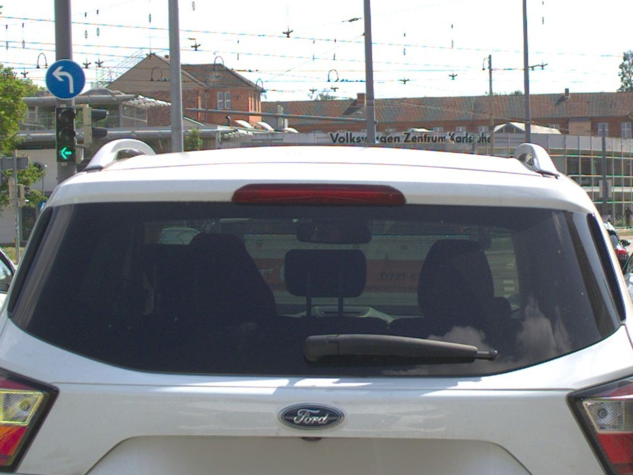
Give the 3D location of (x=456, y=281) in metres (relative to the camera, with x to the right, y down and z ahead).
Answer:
(0.27, 0.08, 3.61)

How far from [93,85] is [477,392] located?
971 inches

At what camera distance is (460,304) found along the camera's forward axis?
3.68m

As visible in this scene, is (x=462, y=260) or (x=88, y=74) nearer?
(x=462, y=260)

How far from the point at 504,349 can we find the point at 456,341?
0.10 metres

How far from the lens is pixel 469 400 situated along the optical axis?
3.60 m

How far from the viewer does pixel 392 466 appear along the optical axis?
3562mm

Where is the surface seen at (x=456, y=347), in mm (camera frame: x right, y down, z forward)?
(271, 212, 3605)

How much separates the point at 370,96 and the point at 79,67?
4499cm

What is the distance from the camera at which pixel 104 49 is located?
2790 centimetres

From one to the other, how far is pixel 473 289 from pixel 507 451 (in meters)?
0.32

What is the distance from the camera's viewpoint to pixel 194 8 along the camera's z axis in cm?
3520

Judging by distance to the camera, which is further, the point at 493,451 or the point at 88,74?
the point at 88,74

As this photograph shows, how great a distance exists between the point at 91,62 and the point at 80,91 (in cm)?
45

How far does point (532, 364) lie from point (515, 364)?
43mm

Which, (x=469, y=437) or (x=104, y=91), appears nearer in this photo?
(x=469, y=437)

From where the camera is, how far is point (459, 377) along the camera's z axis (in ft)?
11.9

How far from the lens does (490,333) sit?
144 inches

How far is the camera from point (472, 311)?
364 cm

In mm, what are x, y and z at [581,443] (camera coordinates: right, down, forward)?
(513, 396, 3603)

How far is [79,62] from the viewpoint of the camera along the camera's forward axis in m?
27.9
